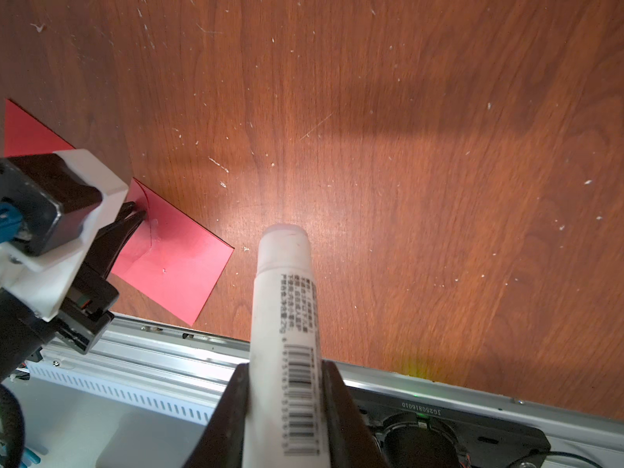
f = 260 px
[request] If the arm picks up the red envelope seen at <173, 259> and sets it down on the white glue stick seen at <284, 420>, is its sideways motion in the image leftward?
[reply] no
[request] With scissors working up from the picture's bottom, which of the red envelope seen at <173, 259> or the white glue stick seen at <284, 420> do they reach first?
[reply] the white glue stick
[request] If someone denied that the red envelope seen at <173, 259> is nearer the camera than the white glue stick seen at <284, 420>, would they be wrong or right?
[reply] right
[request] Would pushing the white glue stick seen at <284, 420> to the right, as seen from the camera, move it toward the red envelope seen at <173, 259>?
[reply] no
